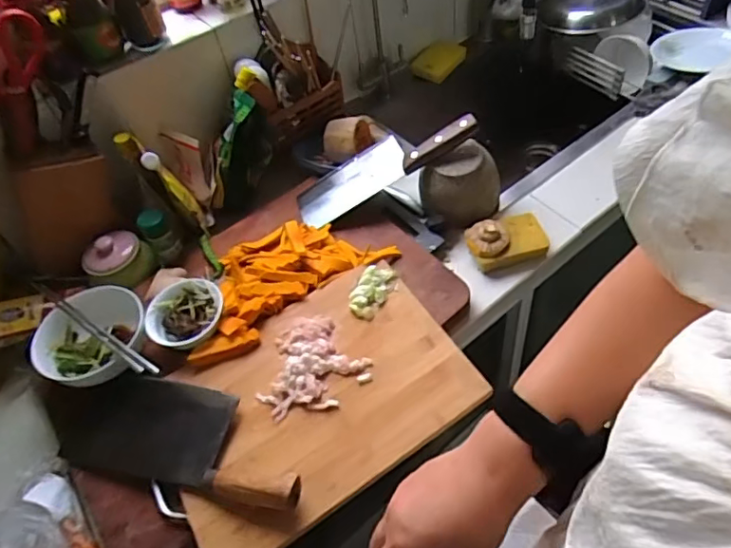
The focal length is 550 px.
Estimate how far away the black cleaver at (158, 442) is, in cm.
60.6
